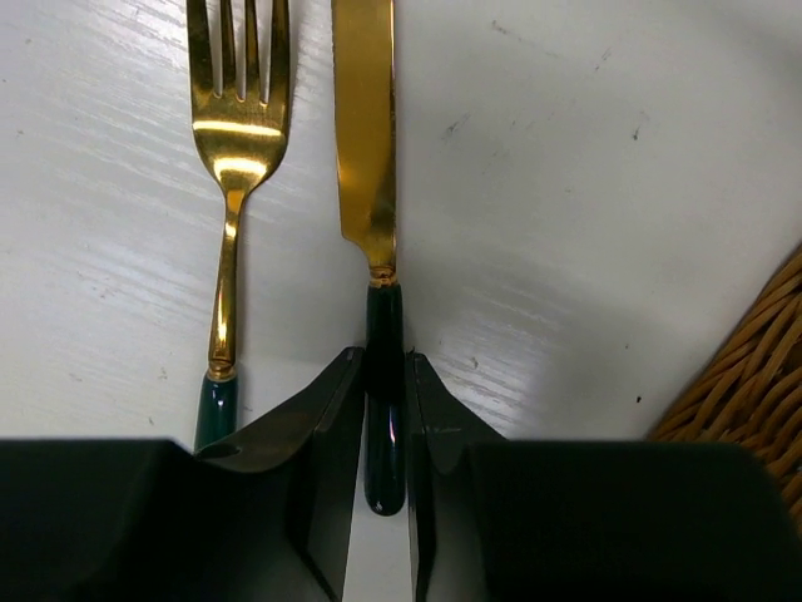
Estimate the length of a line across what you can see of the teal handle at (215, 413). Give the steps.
Real size ≈ 1.1 cm
Edges: (199, 412), (236, 415)
Apparent size = √((236 − 199)² + (415 − 412)²) = 37 px
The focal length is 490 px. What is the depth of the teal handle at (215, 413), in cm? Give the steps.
Depth = focal length × real size / apparent size = 490 × 1.1 / 37 = 14.6 cm
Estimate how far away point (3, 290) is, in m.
0.134
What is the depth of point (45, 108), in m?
0.118
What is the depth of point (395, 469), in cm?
15.3
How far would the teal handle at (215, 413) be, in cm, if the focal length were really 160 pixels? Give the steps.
Depth = focal length × real size / apparent size = 160 × 1.1 / 37 = 4.8 cm
